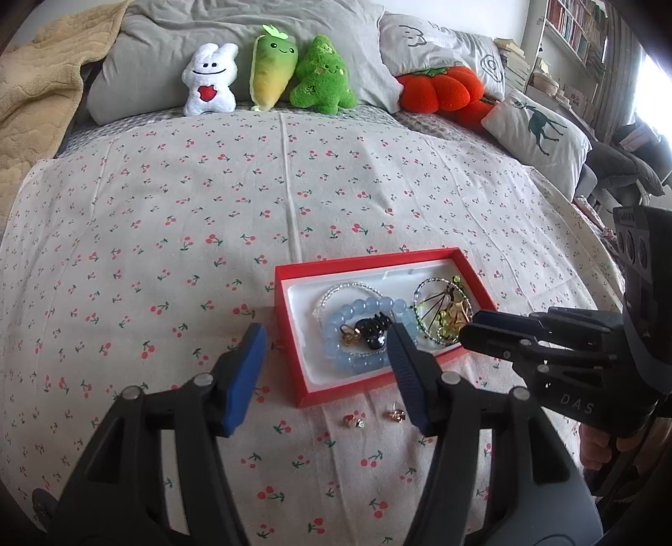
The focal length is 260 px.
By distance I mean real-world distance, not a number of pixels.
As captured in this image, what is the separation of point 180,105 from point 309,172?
0.43 meters

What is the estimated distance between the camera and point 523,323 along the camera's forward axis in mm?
134

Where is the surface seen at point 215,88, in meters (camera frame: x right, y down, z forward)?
(-0.225, -0.362, 0.406)

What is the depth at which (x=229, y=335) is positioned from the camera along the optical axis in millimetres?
189

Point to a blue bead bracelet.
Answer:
[353,311]

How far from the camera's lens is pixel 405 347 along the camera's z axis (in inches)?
3.69

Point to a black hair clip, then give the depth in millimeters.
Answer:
[374,332], 166 millimeters

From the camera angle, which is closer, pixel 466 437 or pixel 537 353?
pixel 466 437

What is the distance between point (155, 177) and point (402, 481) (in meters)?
0.43

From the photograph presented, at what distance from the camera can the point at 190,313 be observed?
194 millimetres

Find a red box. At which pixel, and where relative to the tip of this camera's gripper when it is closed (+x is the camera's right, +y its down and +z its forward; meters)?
[290, 319], offset (-0.021, -0.002, 0.024)

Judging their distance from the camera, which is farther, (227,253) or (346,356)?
(227,253)

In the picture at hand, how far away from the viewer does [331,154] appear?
357 millimetres

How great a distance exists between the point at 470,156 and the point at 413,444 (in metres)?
0.56

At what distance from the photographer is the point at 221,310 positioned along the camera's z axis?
20.2cm

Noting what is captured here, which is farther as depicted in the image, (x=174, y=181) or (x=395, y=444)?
(x=174, y=181)

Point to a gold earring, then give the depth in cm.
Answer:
[346, 338], 17.1 cm

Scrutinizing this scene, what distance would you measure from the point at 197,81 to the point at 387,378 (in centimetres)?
58.9

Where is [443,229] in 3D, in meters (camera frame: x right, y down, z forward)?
(0.160, -0.048, 0.322)

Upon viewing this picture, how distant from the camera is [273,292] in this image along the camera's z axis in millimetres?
225

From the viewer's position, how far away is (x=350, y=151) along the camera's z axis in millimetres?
366
